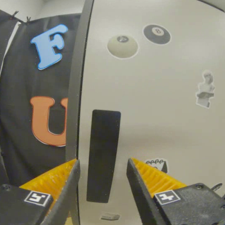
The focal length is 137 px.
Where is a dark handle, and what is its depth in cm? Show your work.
Location: (102, 156)
Edge pixels: (89, 155), (116, 157)
Size in the image = sqrt((116 - 89)**2 + (157 - 155)**2) = 27 px
True size ~ 3.3 cm
Distance from the camera = focal length * true size / size in the image = 137 * 3.3 / 27 = 16.7 cm
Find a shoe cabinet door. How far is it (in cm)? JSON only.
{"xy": [182, 130], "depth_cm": 15.3}
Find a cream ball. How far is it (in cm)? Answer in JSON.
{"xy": [122, 46], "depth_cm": 16.0}
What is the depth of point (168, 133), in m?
0.155
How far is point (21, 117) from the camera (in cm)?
72.2
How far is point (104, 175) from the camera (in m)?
0.163
